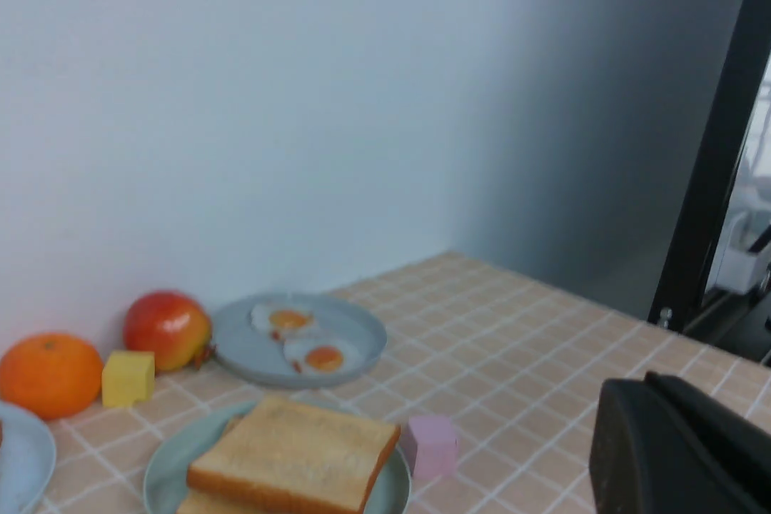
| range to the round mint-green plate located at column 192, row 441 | 50.0 cm |
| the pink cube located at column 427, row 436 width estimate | 4.3 cm |
